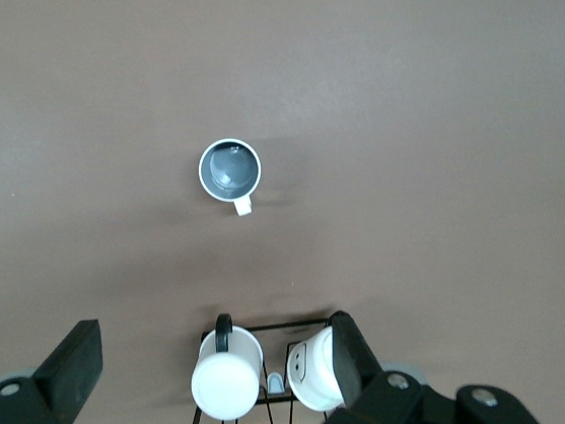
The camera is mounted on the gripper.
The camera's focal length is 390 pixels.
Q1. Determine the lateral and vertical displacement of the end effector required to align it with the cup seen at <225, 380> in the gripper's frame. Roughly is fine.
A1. 0.01 meters to the left, 0.22 meters down

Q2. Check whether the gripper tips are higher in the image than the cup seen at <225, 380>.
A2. yes

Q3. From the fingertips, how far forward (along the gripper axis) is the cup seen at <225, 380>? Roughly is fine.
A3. 0.30 meters

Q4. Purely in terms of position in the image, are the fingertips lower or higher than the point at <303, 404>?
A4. higher

